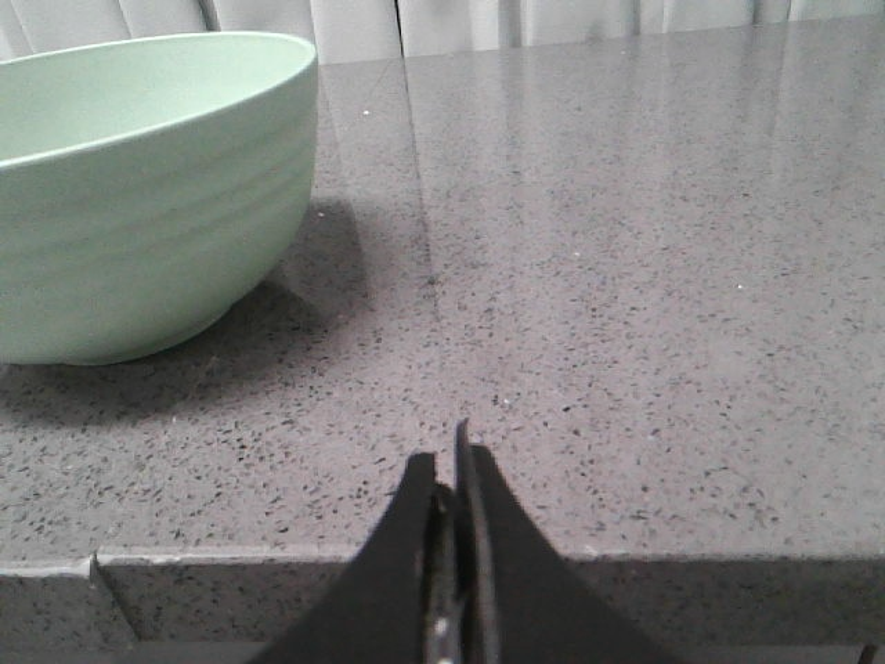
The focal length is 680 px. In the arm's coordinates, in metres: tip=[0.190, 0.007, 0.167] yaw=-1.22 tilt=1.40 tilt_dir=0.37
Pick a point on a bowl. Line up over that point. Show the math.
Bowl: at (140, 192)
Where the gripper would land: below the image
Offset right in the image ≈ -0.087 m
Offset up in the image ≈ 0.105 m
Image right, in the arm's axes = (cos(yaw), sin(yaw)) = (cos(-1.22), sin(-1.22)) = (0.344, -0.939)
Image up, in the arm's axes = (-sin(yaw), cos(yaw)) = (0.939, 0.344)
Move = offset right * image right + offset up * image up = -0.087 * (0.344, -0.939) + 0.105 * (0.939, 0.344) = (0.069, 0.118) m
New position = tip + move = (0.190, 0.007) + (0.069, 0.118) = (0.259, 0.125) m
Length of the move = sqrt(0.069^2 + 0.118^2) = 0.137 m
Lined up already (within 0.02 m)? 0.137 >= 0.02, so no
